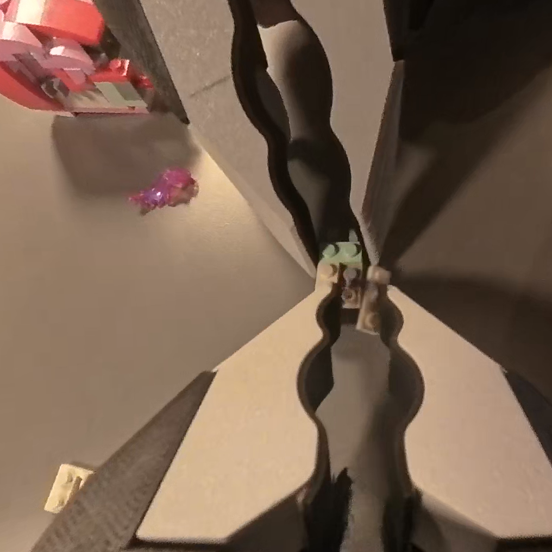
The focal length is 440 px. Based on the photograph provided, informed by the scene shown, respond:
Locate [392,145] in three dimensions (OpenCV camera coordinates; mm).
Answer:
(39, -40, 140)

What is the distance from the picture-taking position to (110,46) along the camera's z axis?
0.209m

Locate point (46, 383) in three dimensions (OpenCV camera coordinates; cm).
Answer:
(-8.7, 4.5, 19.3)

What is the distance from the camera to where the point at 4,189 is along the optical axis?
0.805 feet

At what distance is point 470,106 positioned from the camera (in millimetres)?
176

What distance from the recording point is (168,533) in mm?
64

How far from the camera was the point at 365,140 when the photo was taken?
0.136m

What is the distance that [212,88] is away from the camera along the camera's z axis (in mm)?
145

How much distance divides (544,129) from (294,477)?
165mm

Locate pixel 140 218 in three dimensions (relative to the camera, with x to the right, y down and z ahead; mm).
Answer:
(-54, -22, 211)

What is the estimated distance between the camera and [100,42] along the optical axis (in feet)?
0.665

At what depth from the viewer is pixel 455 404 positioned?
0.258 ft

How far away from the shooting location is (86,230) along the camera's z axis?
8.61 inches
